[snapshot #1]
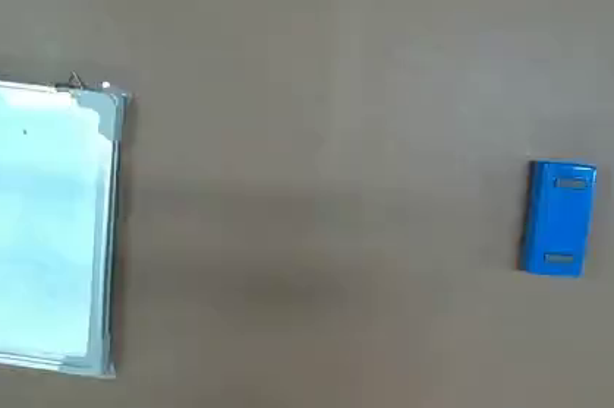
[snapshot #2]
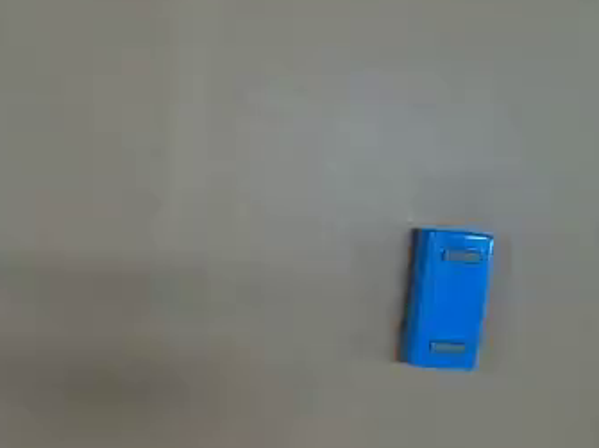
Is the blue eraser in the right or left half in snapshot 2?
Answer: right
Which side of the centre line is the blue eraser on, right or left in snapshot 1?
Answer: right
